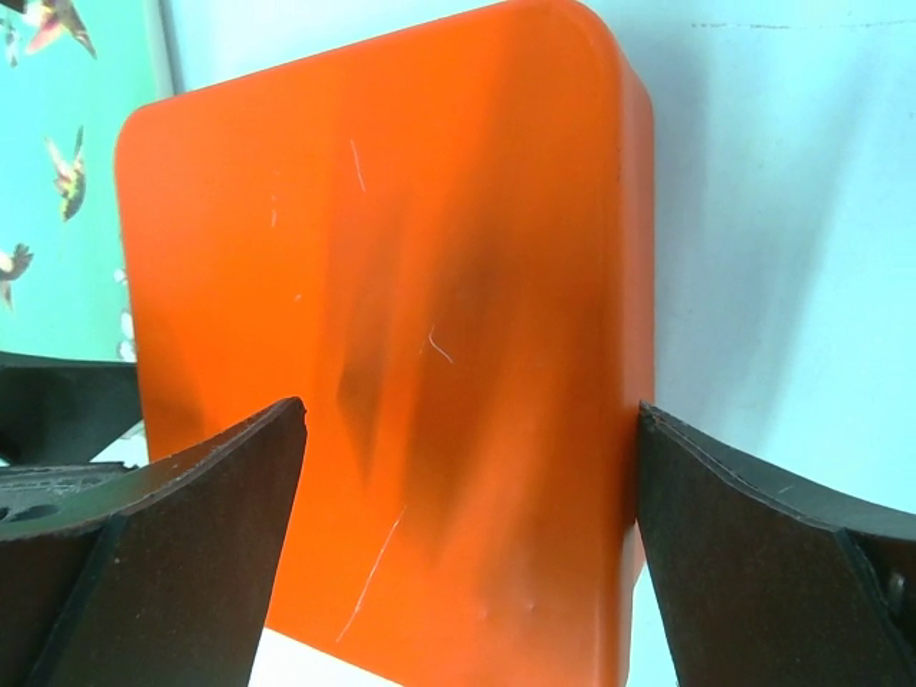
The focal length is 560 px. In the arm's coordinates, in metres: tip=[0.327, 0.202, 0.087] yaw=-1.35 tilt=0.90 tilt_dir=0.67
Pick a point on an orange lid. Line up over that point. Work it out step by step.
Orange lid: pixel (415, 329)
Where the gripper would land: (459, 410)
Offset right in the picture ≈ -0.009 m
Offset up in the picture ≈ 0.022 m
Picture right, in the arm's axes = (cos(yaw), sin(yaw)) = (cos(-1.35), sin(-1.35)) = (0.219, -0.976)
Picture up, in the arm's axes = (-sin(yaw), cos(yaw)) = (0.976, 0.219)
Move = offset right * picture right + offset up * picture up = -0.009 * (0.219, -0.976) + 0.022 * (0.976, 0.219) = (0.020, 0.014) m
Target = tip + move = (0.327, 0.202) + (0.020, 0.014) = (0.347, 0.216) m
Distance to move = sqrt(0.020^2 + 0.014^2) = 0.024 m
Already lined up (within 0.02 m)? 0.024 >= 0.02, so no
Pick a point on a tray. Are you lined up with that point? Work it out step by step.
Tray: pixel (70, 143)
Where the gripper would land: (459, 410)
Offset right in the picture ≈ -0.284 m
Offset up in the picture ≈ 0.117 m
Picture right, in the arm's axes = (cos(yaw), sin(yaw)) = (cos(-1.35), sin(-1.35)) = (0.219, -0.976)
Picture up, in the arm's axes = (-sin(yaw), cos(yaw)) = (0.976, 0.219)
Move = offset right * picture right + offset up * picture up = -0.284 * (0.219, -0.976) + 0.117 * (0.976, 0.219) = (0.052, 0.303) m
Target = tip + move = (0.327, 0.202) + (0.052, 0.303) = (0.379, 0.505) m
Distance to move = sqrt(0.052^2 + 0.303^2) = 0.307 m
Lined up (within 0.02 m)? 0.307 >= 0.02, so no
